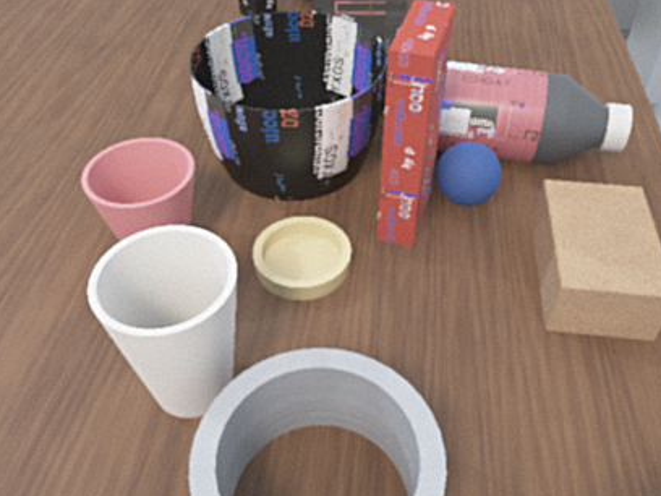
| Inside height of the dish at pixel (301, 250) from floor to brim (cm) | 0.9 |
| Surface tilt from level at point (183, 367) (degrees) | 82 |
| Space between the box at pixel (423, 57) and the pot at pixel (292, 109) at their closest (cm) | 1.7 |
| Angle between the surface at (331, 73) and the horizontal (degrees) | 81 |
